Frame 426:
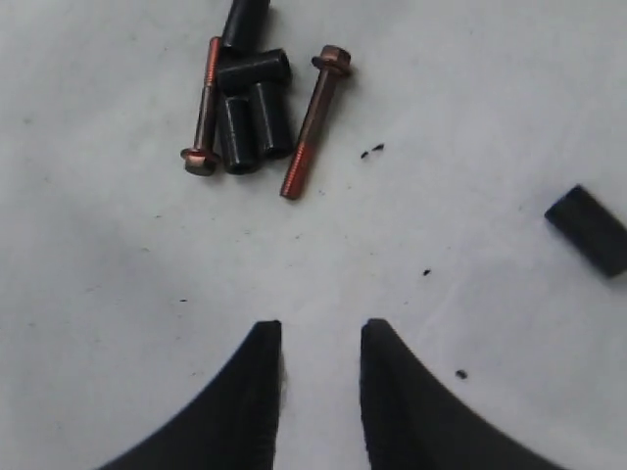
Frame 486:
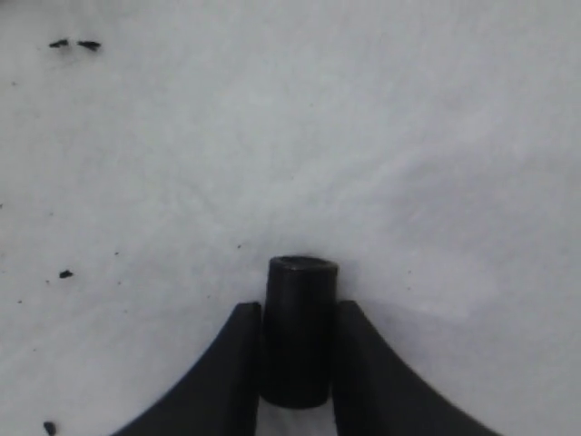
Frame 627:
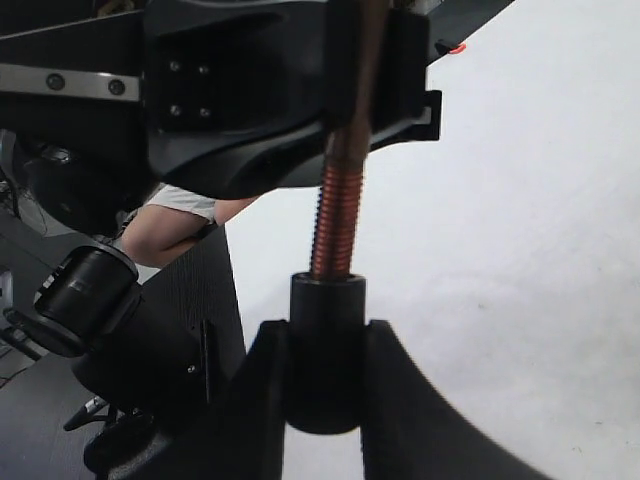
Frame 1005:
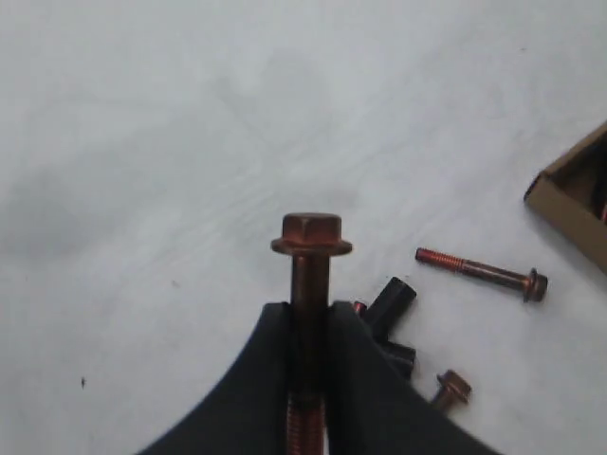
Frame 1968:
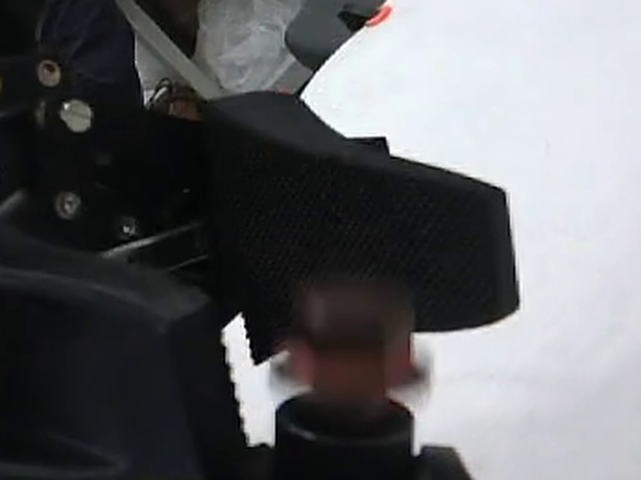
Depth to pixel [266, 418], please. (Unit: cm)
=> Approx. 46.9 cm
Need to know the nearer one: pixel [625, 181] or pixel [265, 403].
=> Pixel [625, 181]
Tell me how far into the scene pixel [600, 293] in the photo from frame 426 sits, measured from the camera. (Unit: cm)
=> Approx. 18.3 cm
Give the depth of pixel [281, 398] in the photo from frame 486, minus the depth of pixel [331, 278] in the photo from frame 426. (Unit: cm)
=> -11.1 cm
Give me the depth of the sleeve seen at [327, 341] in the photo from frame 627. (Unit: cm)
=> Approx. 10.4 cm
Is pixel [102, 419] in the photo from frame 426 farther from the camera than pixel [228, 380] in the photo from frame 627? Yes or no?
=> No
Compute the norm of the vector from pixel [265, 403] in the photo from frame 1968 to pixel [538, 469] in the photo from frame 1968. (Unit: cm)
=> Approx. 18.5 cm
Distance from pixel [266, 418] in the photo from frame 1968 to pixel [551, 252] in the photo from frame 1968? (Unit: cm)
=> Approx. 17.0 cm
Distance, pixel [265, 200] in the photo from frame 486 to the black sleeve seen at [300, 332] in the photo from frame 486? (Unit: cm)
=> Approx. 3.6 cm
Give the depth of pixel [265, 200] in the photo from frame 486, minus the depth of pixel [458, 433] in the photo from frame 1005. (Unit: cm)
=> 5.2 cm
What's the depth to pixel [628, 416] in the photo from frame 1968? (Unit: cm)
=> Approx. 32.2 cm
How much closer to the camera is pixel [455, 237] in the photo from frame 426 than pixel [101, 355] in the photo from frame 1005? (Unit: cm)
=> 12.1 cm
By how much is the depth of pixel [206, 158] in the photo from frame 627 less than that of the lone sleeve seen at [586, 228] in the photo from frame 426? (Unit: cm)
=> 5.6 cm
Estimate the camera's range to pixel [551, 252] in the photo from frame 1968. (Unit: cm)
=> Approx. 41.1 cm
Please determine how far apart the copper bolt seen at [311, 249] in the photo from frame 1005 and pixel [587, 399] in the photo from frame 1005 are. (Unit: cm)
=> Approx. 23.5 cm
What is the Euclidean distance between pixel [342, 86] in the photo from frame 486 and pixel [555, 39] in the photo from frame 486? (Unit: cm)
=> Approx. 5.7 cm
